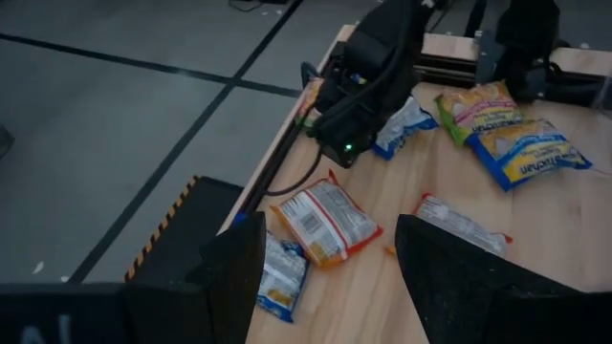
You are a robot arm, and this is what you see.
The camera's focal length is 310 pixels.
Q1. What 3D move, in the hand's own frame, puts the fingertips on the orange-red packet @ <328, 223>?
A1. 0.7 in right / 6.4 in down / 11.8 in forward

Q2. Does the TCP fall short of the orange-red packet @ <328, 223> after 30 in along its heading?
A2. No

